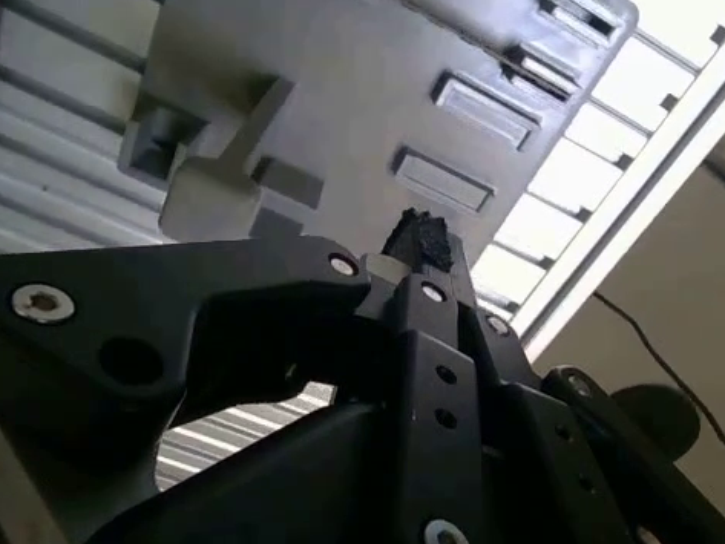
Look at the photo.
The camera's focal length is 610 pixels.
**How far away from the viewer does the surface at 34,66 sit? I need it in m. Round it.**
0.34m.

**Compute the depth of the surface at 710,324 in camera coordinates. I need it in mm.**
1369mm.

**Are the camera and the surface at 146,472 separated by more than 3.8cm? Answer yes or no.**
Yes.

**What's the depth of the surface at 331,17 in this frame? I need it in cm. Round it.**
31cm.

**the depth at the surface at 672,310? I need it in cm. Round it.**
135cm.

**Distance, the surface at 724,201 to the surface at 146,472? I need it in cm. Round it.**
138cm.

